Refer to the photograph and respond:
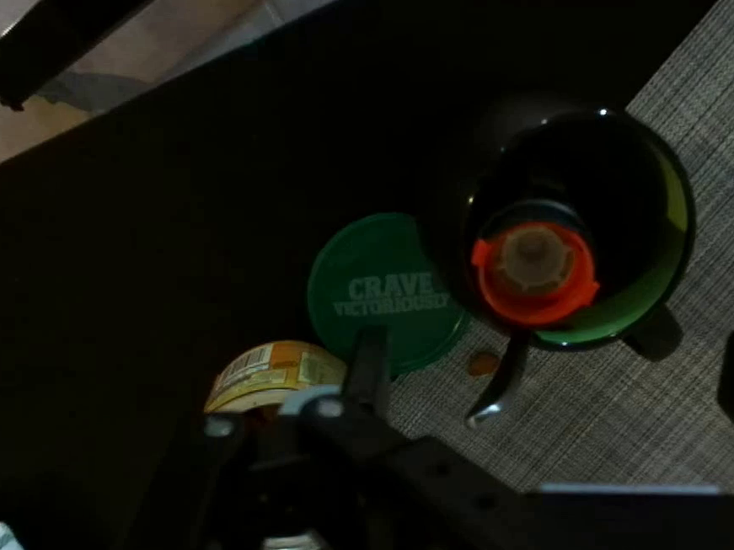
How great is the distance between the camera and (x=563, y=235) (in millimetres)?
202

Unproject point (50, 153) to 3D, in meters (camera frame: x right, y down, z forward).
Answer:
(-0.147, -0.057, 0.310)

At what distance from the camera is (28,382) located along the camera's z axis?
1.125 ft

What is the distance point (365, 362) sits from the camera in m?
0.137

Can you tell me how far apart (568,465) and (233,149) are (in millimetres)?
277

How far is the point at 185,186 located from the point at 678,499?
0.911 feet

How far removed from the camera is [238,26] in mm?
1009

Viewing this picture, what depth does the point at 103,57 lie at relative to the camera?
100.6cm

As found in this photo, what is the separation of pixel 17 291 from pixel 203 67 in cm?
14.6

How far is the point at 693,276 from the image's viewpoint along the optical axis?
1.157 feet

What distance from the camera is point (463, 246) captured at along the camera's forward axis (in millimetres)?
215

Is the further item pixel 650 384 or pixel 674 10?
pixel 650 384

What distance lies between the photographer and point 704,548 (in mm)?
79

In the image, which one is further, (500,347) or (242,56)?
(500,347)

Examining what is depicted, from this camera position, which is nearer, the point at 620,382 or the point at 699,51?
the point at 699,51

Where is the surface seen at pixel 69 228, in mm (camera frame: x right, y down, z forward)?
(-144, -22, 321)

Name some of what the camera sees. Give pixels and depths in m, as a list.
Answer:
- red lid (537, 270): 0.210 m

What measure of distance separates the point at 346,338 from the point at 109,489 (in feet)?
0.520
